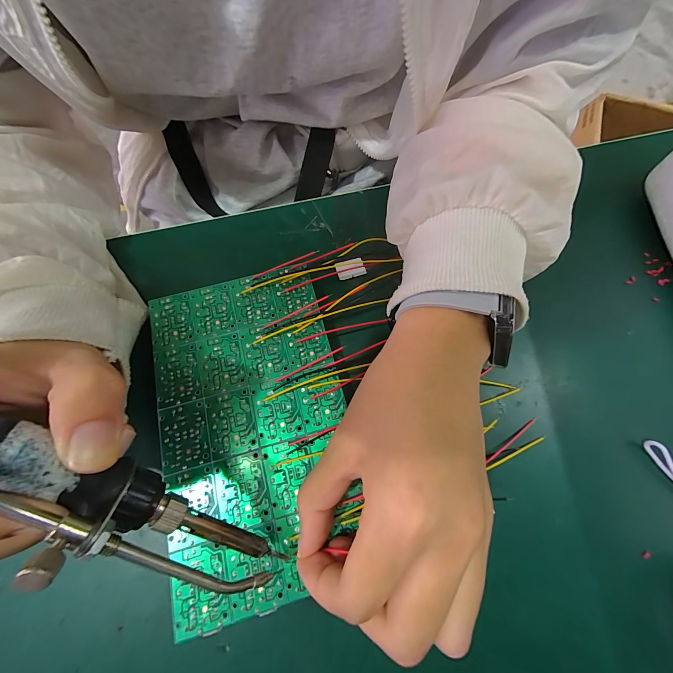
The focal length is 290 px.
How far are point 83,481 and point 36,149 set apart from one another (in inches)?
9.16

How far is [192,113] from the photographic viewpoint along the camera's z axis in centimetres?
24.6

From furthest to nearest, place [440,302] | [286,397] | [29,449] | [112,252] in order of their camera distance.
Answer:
[112,252]
[286,397]
[440,302]
[29,449]

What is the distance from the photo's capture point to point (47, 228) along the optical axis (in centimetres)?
17.0

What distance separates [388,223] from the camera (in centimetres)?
19.4

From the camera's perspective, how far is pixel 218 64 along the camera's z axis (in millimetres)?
189

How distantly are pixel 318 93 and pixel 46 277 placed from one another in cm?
23.8

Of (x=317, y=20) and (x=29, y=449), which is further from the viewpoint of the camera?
(x=317, y=20)

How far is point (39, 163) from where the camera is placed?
0.637ft

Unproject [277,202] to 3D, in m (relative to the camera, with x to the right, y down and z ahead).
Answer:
(-0.062, -0.139, 0.301)

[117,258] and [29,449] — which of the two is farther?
[117,258]

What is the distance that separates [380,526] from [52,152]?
1.005ft

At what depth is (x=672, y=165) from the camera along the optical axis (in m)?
0.197

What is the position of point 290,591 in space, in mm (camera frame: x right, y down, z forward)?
(-22, 120, 136)

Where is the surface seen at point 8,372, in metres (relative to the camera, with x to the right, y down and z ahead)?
(-0.116, 0.013, 0.102)

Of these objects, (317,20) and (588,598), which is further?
(317,20)

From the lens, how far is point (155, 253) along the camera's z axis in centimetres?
21.3

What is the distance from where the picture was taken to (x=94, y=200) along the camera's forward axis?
0.744 ft

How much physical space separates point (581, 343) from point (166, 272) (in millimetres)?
335

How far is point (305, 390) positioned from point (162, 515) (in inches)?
3.28

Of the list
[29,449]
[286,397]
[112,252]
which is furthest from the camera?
[112,252]

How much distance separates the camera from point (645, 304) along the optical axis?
0.206m

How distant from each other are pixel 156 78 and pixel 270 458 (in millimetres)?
251
